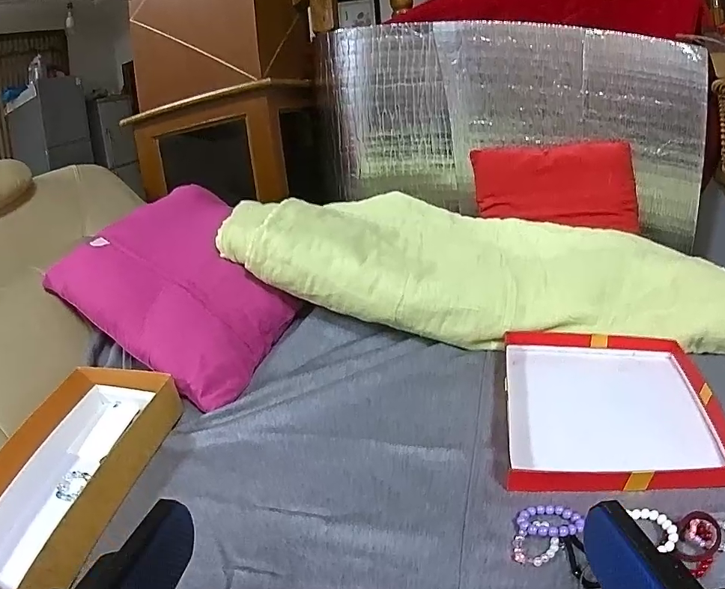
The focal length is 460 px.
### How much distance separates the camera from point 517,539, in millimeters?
About 343 mm from the camera.

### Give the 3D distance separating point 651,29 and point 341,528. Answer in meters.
About 1.246 m apart.

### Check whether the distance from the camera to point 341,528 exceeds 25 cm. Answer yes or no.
Yes

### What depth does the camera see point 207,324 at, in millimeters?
Somewhere near 626 mm.

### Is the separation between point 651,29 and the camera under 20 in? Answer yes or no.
No

